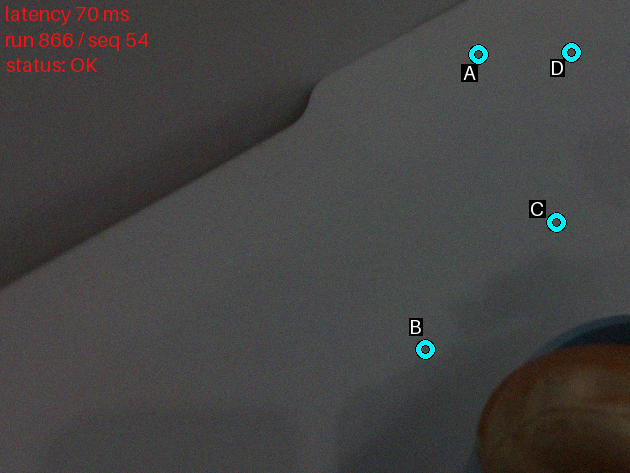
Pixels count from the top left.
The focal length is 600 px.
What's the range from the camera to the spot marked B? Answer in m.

0.310 m

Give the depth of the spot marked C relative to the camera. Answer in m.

0.376 m

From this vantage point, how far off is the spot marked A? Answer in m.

0.481 m

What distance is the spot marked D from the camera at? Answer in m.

0.496 m

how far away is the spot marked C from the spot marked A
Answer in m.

0.173 m

